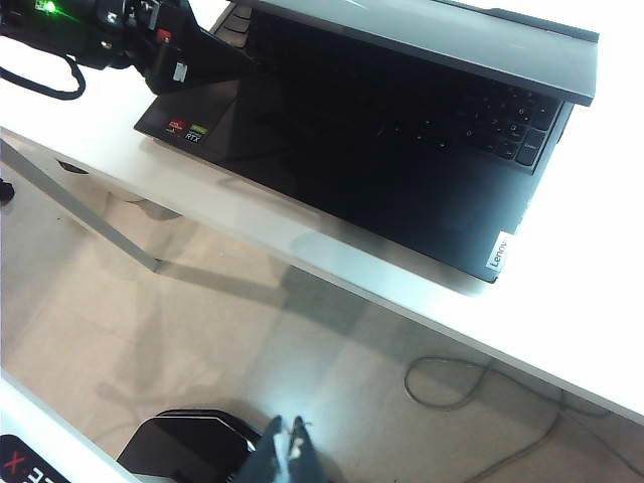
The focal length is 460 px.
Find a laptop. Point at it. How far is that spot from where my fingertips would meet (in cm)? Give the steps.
Where the fingertips would meet: at (285, 418), depth ≈ 9.6 cm
Laptop: at (410, 118), depth ≈ 40.3 cm
Forward = object depth − fingertip depth = 40.3 − 9.6 = 30.7 cm
Right of the fingertips ≈ 8.1 cm
Down from the fingertips ≈ -14.4 cm
Straight-line distance = √(forward² + right² + down²) = √(30.7² + 8.1² + (-14.4)²) = 34.9 cm
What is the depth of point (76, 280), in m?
1.286
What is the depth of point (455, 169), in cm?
37.7
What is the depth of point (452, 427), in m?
1.009
